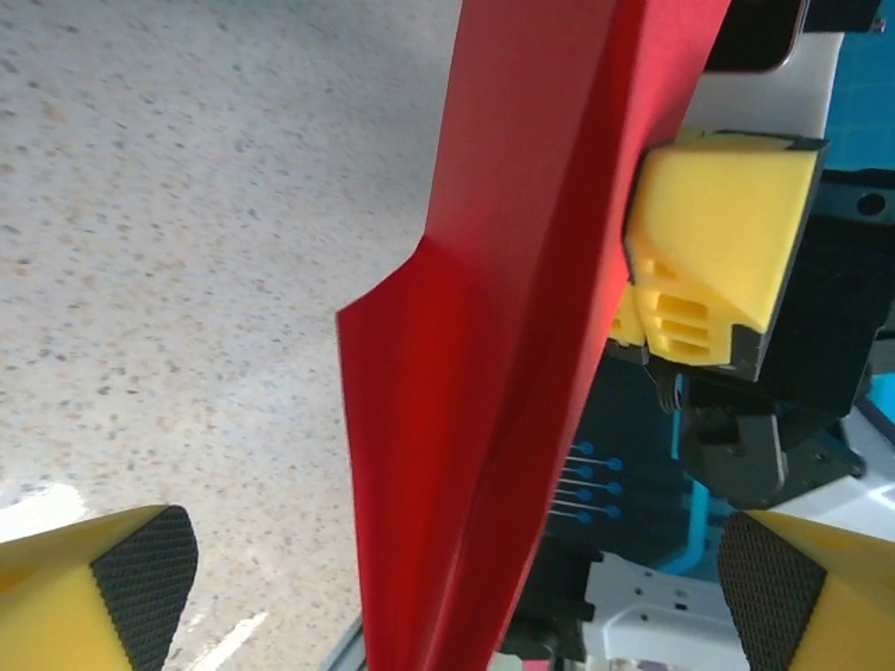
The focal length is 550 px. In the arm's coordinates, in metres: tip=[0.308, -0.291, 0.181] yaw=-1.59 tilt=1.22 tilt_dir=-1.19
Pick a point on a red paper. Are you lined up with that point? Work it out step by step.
Red paper: at (597, 70)
Where the gripper would land, going straight down: (433, 530)
Offset right in the image ≈ 0.002 m
Offset up in the image ≈ 0.074 m
Image right, in the arm's axes = (cos(yaw), sin(yaw)) = (cos(-1.59), sin(-1.59)) = (-0.019, -1.000)
Image up, in the arm's axes = (-sin(yaw), cos(yaw)) = (1.000, -0.019)
Move = offset right × image right + offset up × image up = 0.002 × (-0.019, -1.000) + 0.074 × (1.000, -0.019) = (0.074, -0.003) m
Target = tip + move = (0.308, -0.291) + (0.074, -0.003) = (0.382, -0.294) m
Distance to move = √(0.074² + (-0.003)²) = 0.074 m
Lined up (within 0.02 m)? 0.074 ≥ 0.02, so no
